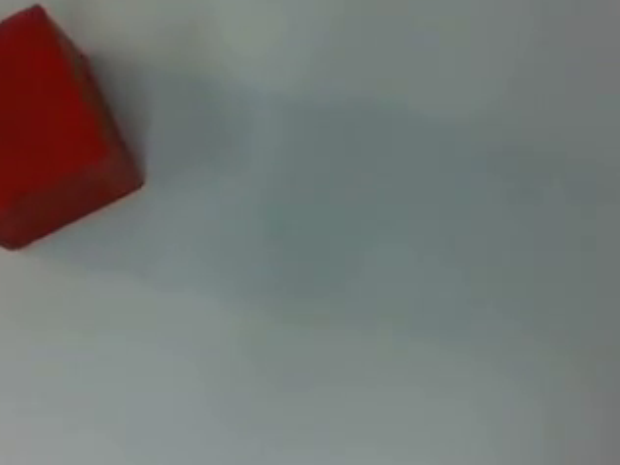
Could you estimate how far point (546, 301) is from the camera?
About 14.4 inches
Distance between point (509, 81) and point (228, 169) please
About 3.6 inches
What's the camera's distance to point (344, 326)?
About 14.5 inches
Does point (509, 81) fall at a range of less than 12 inches from the camera?
Nope
